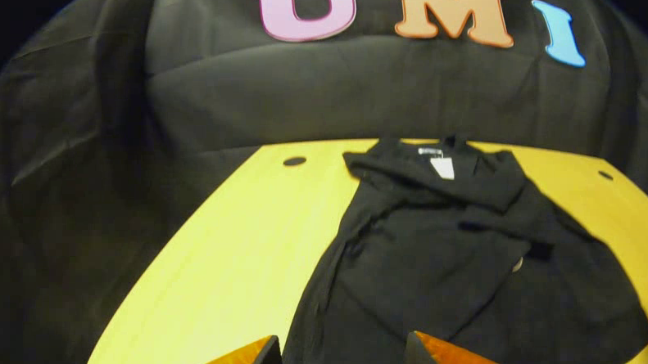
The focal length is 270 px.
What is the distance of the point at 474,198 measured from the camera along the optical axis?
0.975 ft

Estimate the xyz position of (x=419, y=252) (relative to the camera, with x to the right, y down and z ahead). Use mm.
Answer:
(104, 85, 259)

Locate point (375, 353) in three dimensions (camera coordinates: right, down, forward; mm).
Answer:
(42, 159, 167)

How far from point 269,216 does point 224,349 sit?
23.9cm

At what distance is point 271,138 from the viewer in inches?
29.94

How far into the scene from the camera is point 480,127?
63.3 centimetres

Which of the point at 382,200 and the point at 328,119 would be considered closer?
the point at 382,200

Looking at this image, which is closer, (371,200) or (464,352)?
(464,352)

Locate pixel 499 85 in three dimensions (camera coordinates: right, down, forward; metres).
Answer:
(0.472, -0.335, 0.558)

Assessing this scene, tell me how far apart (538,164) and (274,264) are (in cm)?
66.2

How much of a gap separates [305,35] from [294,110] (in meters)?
0.252

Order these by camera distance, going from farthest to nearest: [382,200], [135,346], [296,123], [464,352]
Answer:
[296,123], [382,200], [135,346], [464,352]

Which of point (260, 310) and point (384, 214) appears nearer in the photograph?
point (260, 310)

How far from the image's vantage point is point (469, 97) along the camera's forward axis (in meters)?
0.602

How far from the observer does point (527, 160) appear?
1.684 ft

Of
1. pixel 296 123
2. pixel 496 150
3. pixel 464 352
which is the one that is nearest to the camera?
pixel 464 352

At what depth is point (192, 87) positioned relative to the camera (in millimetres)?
703

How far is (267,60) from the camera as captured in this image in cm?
64.6

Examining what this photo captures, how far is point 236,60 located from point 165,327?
2.428 ft

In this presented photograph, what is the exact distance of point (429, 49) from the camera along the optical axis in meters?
0.562

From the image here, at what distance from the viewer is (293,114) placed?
0.717 meters

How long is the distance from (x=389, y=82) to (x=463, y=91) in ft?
0.668

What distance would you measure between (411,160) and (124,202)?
0.756 meters
